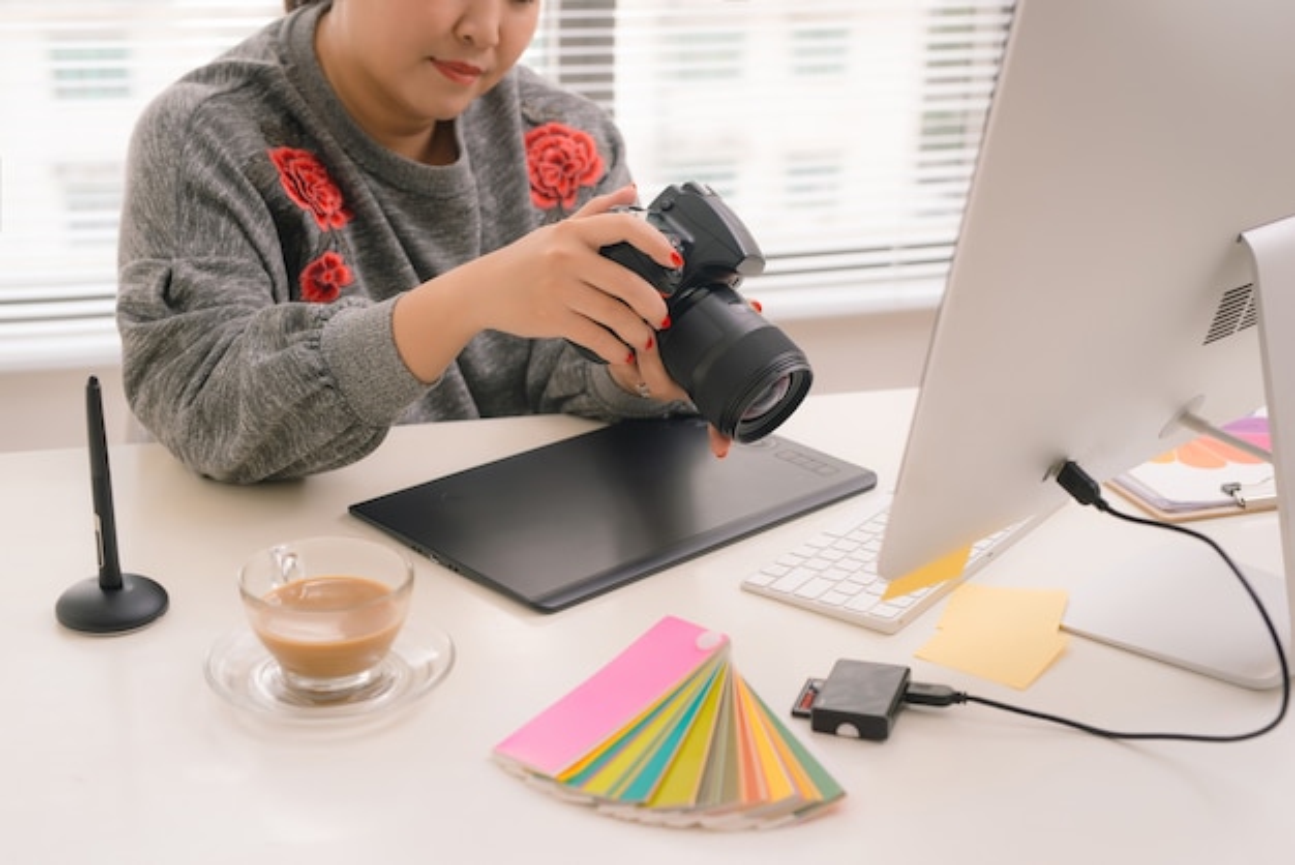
**Question:** Estimate depth: the glass saucer. Answer in a sentence.
**Answer:** From the lens, the glass saucer is about 4.3 ft away.

**Question:** Distance of the black dslr camera from the lens? Answer in a sentence.
**Answer:** The camera is separated from the black dslr camera by 4.7 ft.

**Question:** Tell me the distance from the camera to the spot at [832, 592]. Answer in a sentence.
**Answer:** The estimated depth of the spot at [832, 592] from the camera is 4.7 ft.

**Question:** I'm trying to figure out if the white keyboard or the spot at [1027, 133] is closer to the camera. Which? Answer in a sentence.
**Answer:** Of the white keyboard and the spot at [1027, 133], nearest the camera position is the spot at [1027, 133].

**Question:** Depth to the graphics tablet, please. Tell me briefly.
**Answer:** The graphics tablet sits 5.1 ft from the camera.

**Question:** What depth does the camera see the spot at [605, 510] at? Answer in a sentence.
**Answer:** Along the camera's viewing axis, the spot at [605, 510] is 5.1 ft out.

